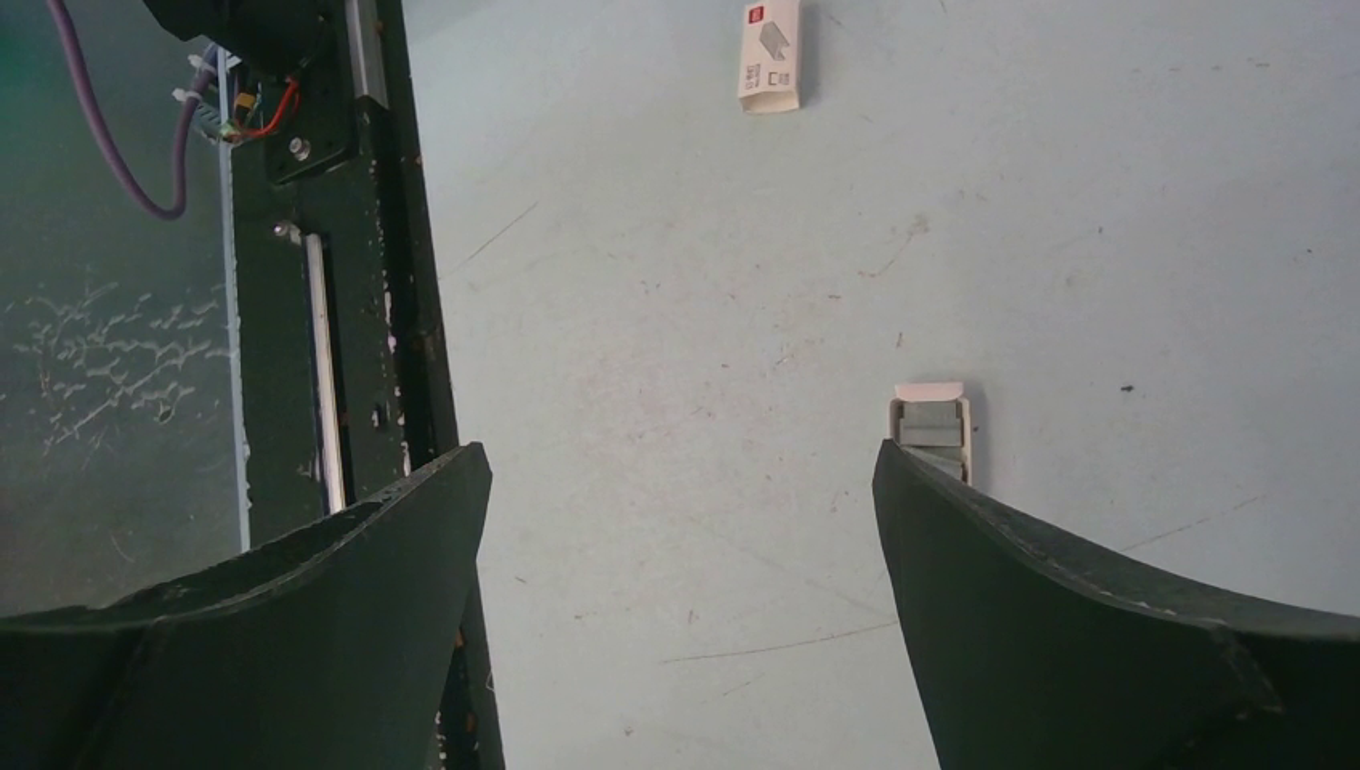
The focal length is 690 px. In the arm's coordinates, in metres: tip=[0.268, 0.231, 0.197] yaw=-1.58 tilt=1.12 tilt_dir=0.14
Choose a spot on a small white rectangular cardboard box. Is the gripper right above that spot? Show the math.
Small white rectangular cardboard box: pixel (767, 87)
Going straight down, the gripper lands at: (803, 499)
Error right in the picture ≈ -0.007 m
Error up in the picture ≈ 0.203 m
Picture right, in the arm's axes = (cos(yaw), sin(yaw)) = (cos(-1.58), sin(-1.58)) = (-0.009, -1.000)
Picture up, in the arm's axes = (-sin(yaw), cos(yaw)) = (1.000, -0.009)
Move = error right × picture right + error up × picture up = -0.007 × (-0.009, -1.000) + 0.203 × (1.000, -0.009) = (0.203, 0.005) m
New position = tip + move = (0.268, 0.231) + (0.203, 0.005) = (0.471, 0.236) m
Length of the move = √(0.203² + 0.005²) = 0.203 m
Lined up (within 0.02 m)? 0.203 ≥ 0.02, so no
